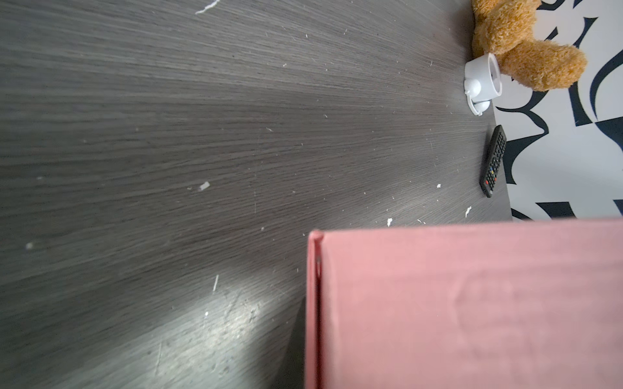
Which is nearer in depth, the surface at (546, 19) or the surface at (264, 19)? -> the surface at (264, 19)
What's the depth to the surface at (329, 315)? -> 3 inches
Work out how far the surface at (344, 156) is from the camera's viewpoint. -> 9 inches
